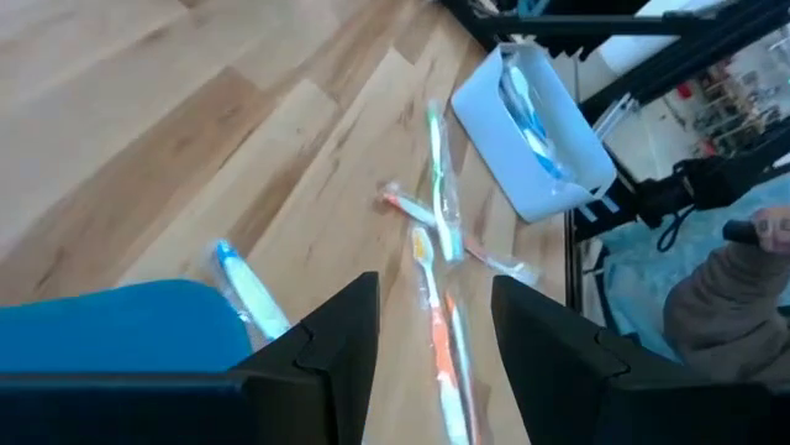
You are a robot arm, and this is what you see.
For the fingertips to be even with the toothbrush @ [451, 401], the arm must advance 12.3 cm.
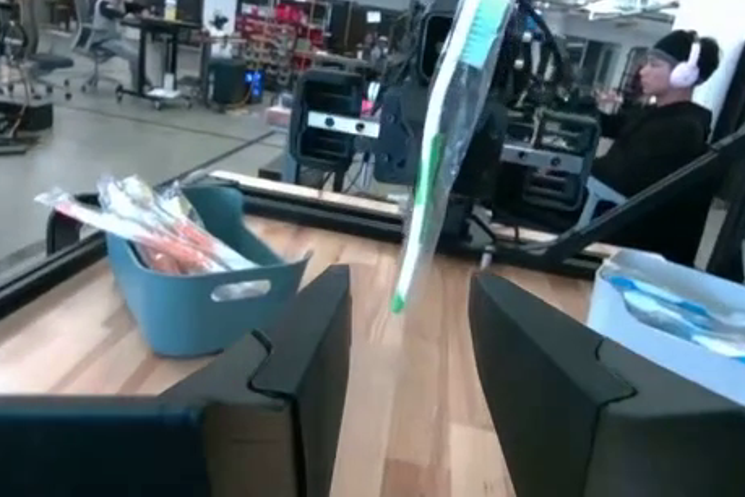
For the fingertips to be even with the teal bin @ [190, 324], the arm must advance 24.7 cm.
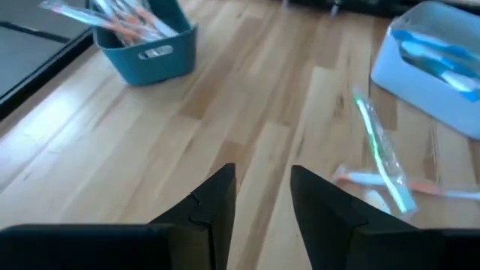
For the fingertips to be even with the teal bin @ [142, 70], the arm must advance 27.8 cm.
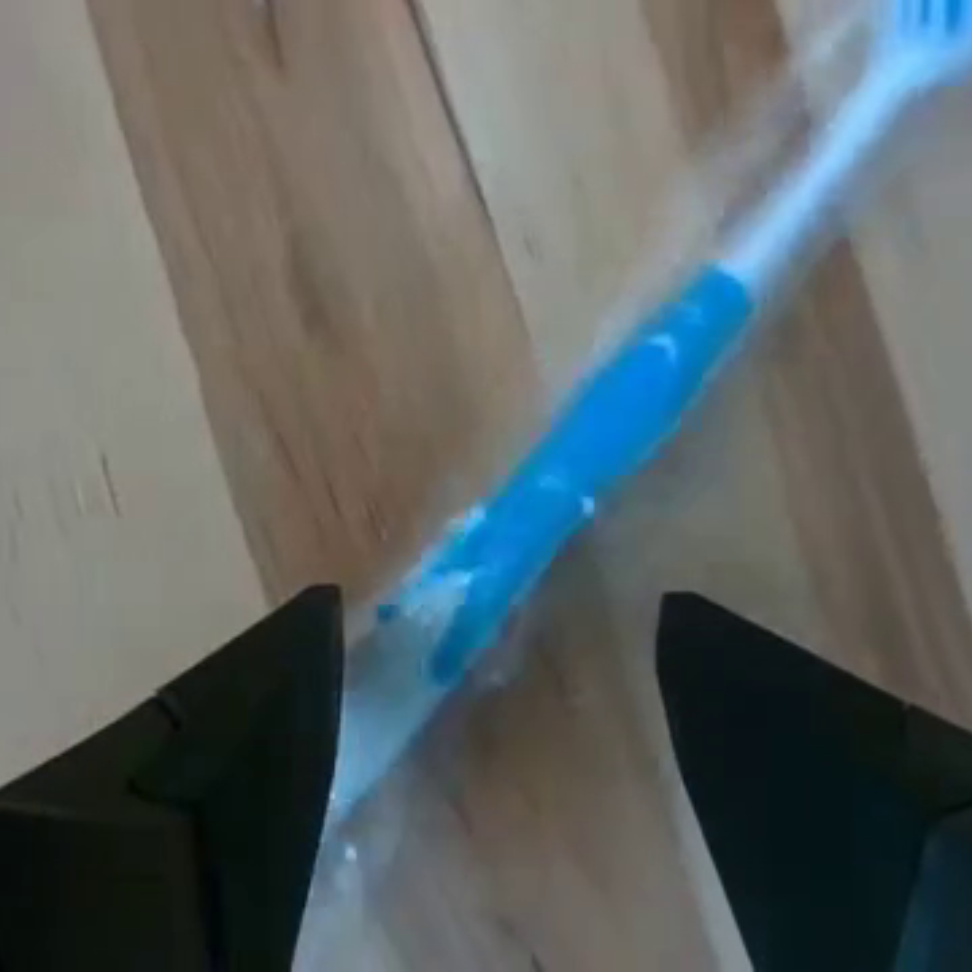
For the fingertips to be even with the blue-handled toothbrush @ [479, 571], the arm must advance 0.7 cm.
